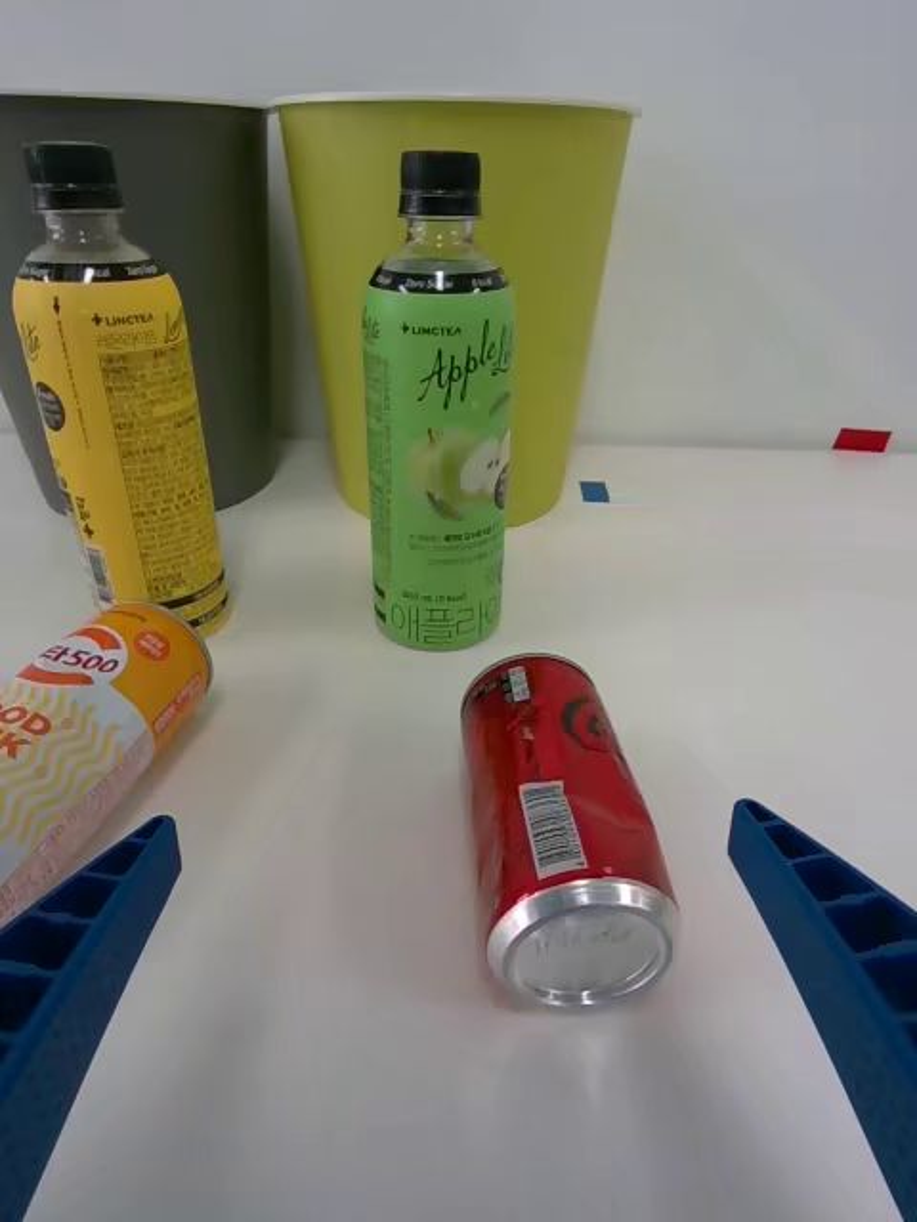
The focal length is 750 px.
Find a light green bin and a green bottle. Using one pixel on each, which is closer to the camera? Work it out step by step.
Light green bin: at (554, 268), depth ≈ 40.0 cm
Green bottle: at (442, 436), depth ≈ 30.3 cm
Comparison: 30.3 < 40.0
Closer to the camera: green bottle
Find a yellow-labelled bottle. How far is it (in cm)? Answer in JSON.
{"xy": [119, 417], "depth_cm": 29.5}
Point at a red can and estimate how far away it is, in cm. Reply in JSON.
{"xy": [562, 825], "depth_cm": 19.3}
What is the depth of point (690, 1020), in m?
0.21
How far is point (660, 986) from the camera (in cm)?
21.7
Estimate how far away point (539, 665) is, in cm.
25.5
